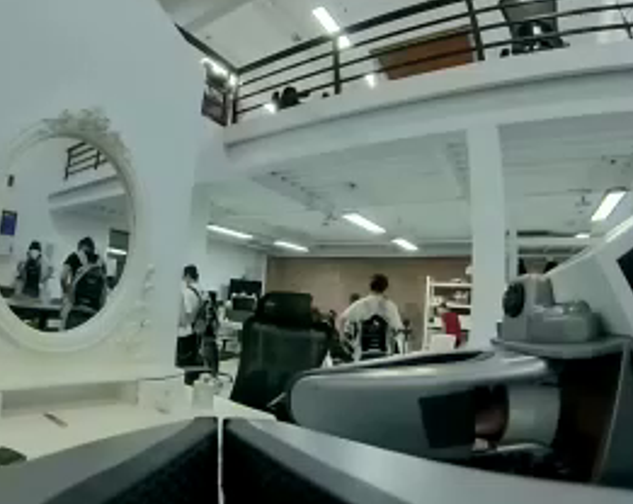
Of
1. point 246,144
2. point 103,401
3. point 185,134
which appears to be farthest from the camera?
point 246,144

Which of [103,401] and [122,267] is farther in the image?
[122,267]

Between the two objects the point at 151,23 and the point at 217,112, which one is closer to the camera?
the point at 151,23

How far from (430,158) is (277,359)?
2596 mm

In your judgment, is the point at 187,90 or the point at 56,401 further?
the point at 187,90

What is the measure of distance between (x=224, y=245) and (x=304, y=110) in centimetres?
275.2

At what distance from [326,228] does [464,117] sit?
126.71 inches

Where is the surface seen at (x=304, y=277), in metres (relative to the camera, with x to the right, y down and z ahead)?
(-0.190, 0.421, 6.094)

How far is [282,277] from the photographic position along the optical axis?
602.7cm

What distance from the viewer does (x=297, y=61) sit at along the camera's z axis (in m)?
3.68

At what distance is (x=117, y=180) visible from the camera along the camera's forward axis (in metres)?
1.01

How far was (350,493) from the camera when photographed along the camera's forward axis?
67 millimetres

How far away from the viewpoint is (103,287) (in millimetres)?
969

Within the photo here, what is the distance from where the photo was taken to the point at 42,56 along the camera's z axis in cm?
74.3

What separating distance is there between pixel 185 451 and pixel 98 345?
1040 mm

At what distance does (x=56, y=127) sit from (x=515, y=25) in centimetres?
334.4

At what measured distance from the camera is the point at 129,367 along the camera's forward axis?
3.218ft

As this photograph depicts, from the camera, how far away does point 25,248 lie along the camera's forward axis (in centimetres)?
75.2

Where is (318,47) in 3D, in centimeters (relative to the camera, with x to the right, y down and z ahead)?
(10.1, -212.6, 357.4)

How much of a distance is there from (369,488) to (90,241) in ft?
3.59

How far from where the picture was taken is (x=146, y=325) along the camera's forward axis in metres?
1.07

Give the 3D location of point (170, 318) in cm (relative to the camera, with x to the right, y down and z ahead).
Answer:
(-49.6, 23.7, 118.5)

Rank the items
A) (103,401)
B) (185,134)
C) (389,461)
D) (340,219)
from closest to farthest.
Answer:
(389,461) < (103,401) < (185,134) < (340,219)
